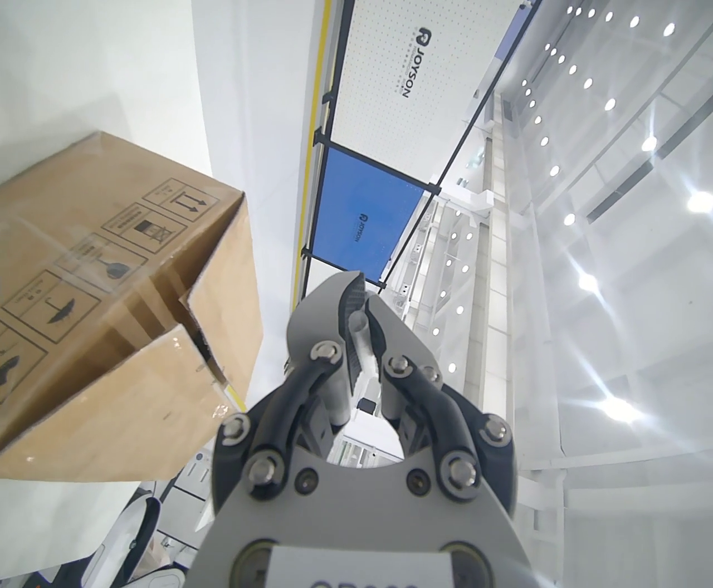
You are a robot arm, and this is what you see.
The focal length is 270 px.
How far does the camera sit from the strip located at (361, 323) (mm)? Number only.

117

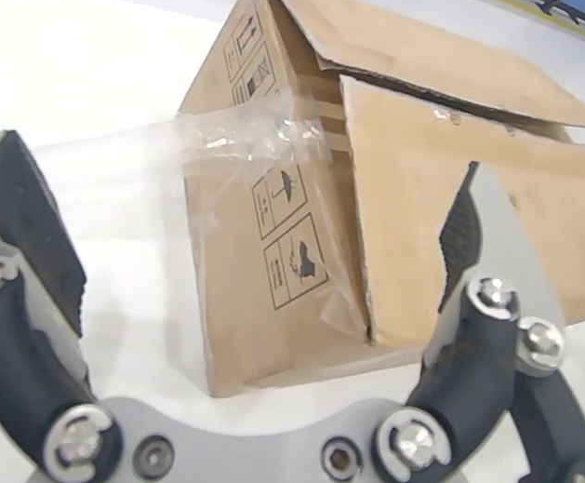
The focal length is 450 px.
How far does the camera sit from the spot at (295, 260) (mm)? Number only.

221

